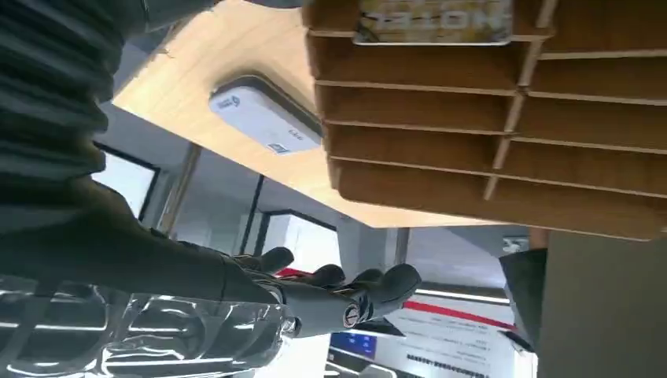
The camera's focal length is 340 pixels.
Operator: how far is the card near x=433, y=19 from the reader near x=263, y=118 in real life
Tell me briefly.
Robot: roughly 267 mm
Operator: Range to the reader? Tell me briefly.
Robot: 382 mm or so.
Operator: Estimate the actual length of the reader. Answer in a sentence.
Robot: It measures roughly 128 mm.
